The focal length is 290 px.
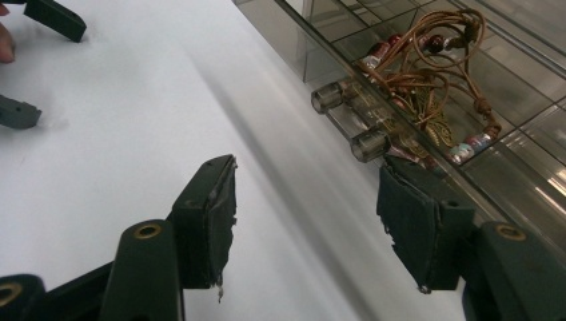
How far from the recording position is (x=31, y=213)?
6.88 inches

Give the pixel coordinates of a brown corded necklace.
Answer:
[427, 74]

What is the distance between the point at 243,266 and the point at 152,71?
0.176 meters

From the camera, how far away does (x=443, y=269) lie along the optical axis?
0.072m

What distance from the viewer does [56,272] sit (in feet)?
0.516

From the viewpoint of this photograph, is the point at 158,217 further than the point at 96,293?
Yes

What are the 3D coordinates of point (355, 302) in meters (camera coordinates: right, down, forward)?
(0.039, 0.076, 0.154)

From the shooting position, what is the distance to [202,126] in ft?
0.693

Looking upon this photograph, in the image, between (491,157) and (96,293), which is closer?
(96,293)

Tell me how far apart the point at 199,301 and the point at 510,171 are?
8.55 inches

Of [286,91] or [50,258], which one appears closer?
[50,258]

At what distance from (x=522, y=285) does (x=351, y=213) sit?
0.422 feet

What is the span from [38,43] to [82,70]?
5.9cm

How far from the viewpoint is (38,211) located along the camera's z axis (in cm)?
17.5

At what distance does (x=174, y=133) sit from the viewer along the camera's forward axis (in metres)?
0.208

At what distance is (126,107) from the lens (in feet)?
0.718

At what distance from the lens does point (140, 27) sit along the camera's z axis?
0.883 feet

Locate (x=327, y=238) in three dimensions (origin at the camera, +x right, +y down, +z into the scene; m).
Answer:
(0.027, 0.046, 0.171)
